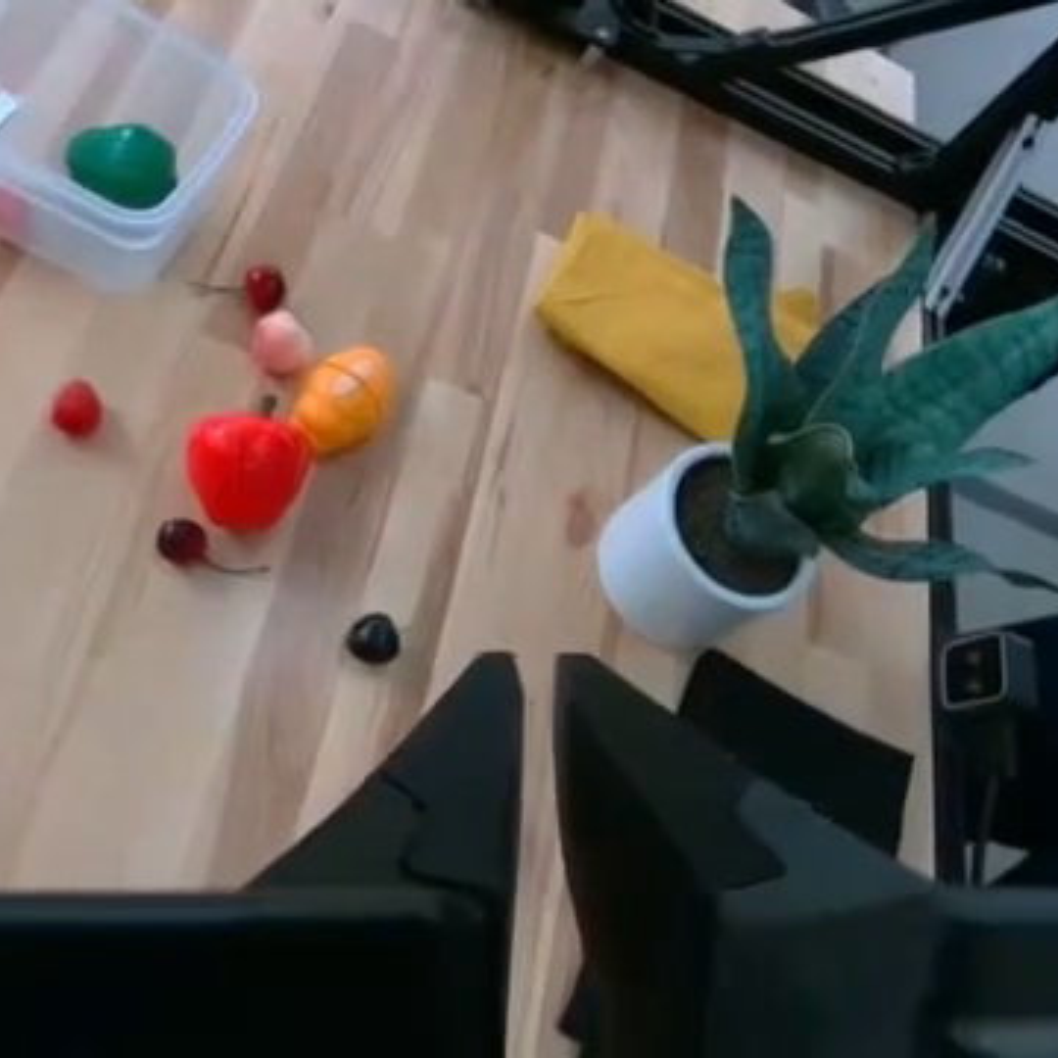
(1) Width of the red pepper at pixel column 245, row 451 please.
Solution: 5.6 centimeters
